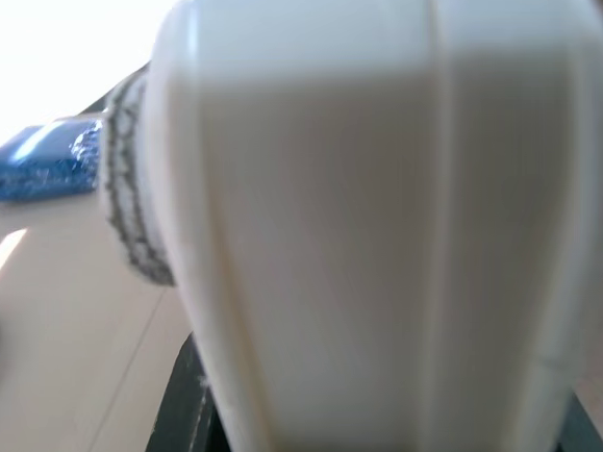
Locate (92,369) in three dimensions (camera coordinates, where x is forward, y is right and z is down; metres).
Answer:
(0.321, -0.165, 0.113)

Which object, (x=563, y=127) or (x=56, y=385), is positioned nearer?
(x=563, y=127)

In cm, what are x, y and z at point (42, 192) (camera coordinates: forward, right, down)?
(52.1, -33.1, -4.3)

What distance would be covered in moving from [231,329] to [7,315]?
442 millimetres

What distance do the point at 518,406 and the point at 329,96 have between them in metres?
0.057

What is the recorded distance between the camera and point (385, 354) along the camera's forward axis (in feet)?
0.207

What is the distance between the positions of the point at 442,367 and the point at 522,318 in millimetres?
14

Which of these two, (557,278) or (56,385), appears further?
(56,385)

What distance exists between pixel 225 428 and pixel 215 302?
0.073 ft

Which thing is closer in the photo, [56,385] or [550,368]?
[550,368]

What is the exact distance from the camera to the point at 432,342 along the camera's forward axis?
62mm

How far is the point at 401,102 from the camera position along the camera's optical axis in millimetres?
55

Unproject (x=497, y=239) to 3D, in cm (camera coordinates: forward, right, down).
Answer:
(5.9, 2.8, 0.2)

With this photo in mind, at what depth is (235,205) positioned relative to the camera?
0.195 ft

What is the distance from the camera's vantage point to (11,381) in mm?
331

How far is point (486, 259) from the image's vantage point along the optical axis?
0.059 metres

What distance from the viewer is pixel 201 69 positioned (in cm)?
5.6

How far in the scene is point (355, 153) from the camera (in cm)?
5.6

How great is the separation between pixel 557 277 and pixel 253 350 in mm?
48

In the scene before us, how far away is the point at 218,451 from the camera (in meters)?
0.065

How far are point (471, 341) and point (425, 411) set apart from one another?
0.046 ft
